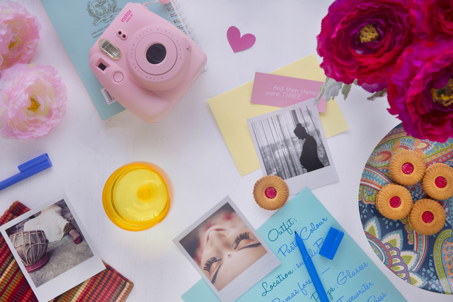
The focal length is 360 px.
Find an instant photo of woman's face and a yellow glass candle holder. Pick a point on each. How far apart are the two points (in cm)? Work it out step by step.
Instant photo of woman's face: at (223, 246), depth ≈ 45.1 cm
Yellow glass candle holder: at (137, 196), depth ≈ 42.6 cm
Difference in the image plane ≈ 11.9 cm
Depth difference = 45.1 - 42.6 = 2.5 cm
Straight-line distance = sqrt(difference in the image plane^2 + depth difference^2) = sqrt(11.9^2 + 2.5^2) = 12.2 cm
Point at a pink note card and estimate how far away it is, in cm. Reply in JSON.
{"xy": [285, 90], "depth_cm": 45.5}
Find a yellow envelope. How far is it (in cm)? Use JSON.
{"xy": [243, 110], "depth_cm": 45.6}
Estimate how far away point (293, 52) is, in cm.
45.6
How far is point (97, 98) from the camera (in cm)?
44.3
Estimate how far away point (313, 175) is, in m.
0.452
